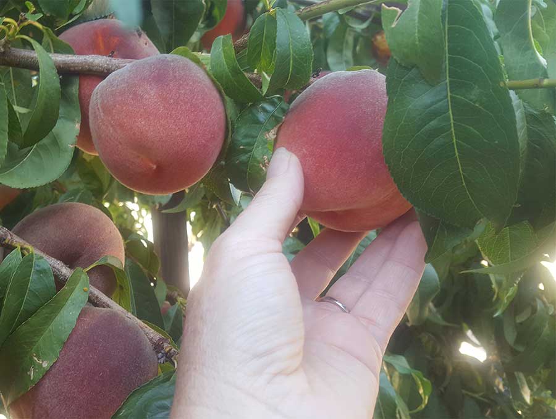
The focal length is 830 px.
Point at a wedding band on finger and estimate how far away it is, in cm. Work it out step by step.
Location: (332, 302)
Edges: (319, 297), (349, 310)
Span in the image = √((349 − 319)² + (310 − 297)²) = 33 px
True span ≈ 1.9 cm
Depth = focal length × true span / span in the image = 830 × 1.9 / 33 = 47.8 cm
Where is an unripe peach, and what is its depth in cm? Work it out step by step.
Location: (343, 151)
Edges: (329, 75), (358, 230)
Span in the image = √((358 − 329)² + (230 − 75)²) = 158 px
True span ≈ 7.7 cm
Depth = focal length × true span / span in the image = 830 × 7.7 / 158 = 40.4 cm
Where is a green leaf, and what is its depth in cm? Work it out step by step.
Location: (43, 98)
Edges: (38, 141), (47, 52)
Span in the image = √((47 − 38)² + (141 − 52)²) = 89 px
True span ≈ 4.7 cm
Depth = focal length × true span / span in the image = 830 × 4.7 / 89 = 43.8 cm
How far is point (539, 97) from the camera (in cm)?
37.0
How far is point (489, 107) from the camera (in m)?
0.351
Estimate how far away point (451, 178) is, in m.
0.365
